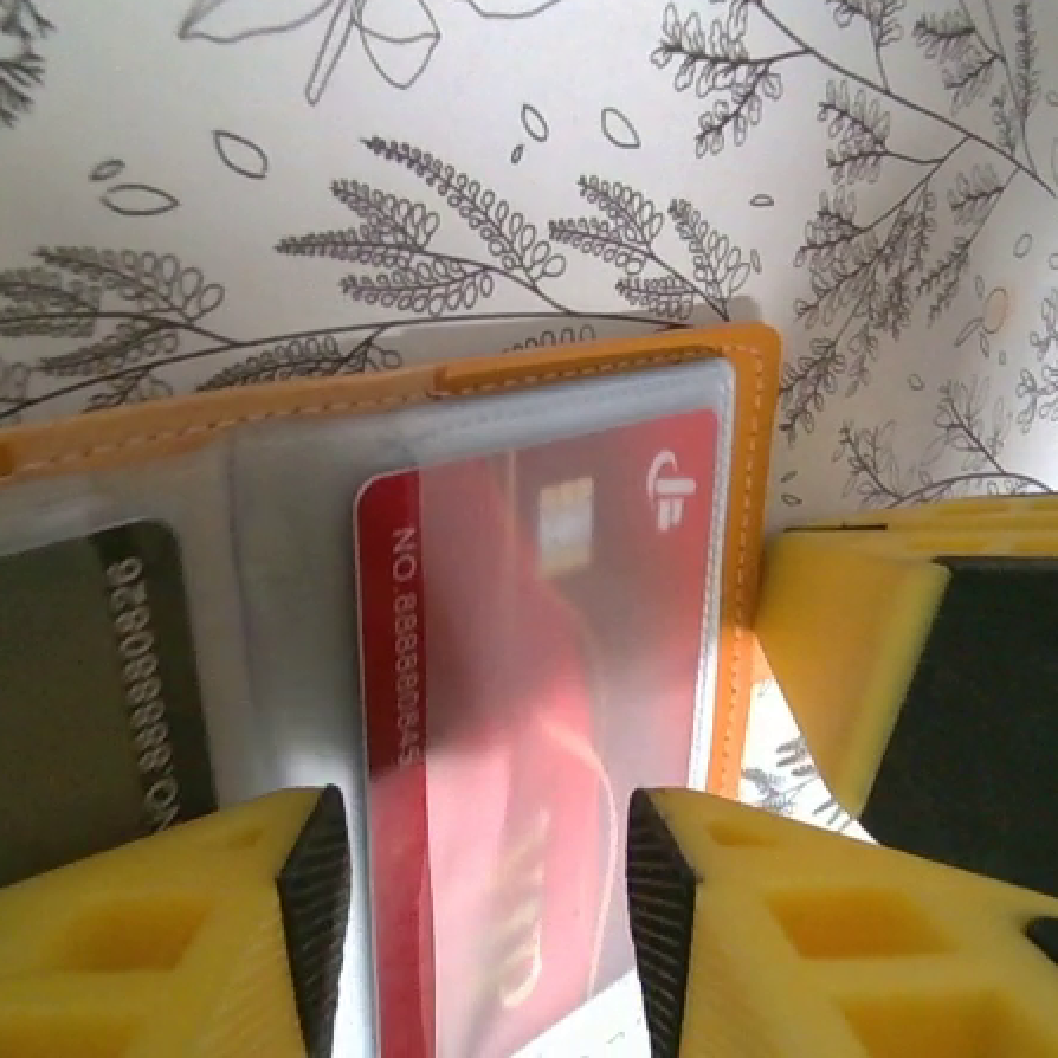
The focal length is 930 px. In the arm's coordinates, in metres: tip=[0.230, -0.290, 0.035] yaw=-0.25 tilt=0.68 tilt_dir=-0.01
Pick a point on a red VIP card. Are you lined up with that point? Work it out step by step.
Red VIP card: pixel (538, 597)
Going straight down, the gripper lands at: (429, 779)
Error right in the picture ≈ 0.016 m
Error up in the picture ≈ 0.018 m
Picture right, in the arm's axes = (cos(yaw), sin(yaw)) = (cos(-0.25), sin(-0.25)) = (0.969, -0.247)
Picture up, in the arm's axes = (-sin(yaw), cos(yaw)) = (0.247, 0.969)
Move = error right × picture right + error up × picture up = 0.016 × (0.969, -0.247) + 0.018 × (0.247, 0.969) = (0.020, 0.013) m
New position = tip + move = (0.230, -0.290) + (0.020, 0.013) = (0.250, -0.277) m
Length of the move = √(0.020² + 0.013²) = 0.024 m
Lined up (within 0.02 m)? 0.024 ≥ 0.02, so no
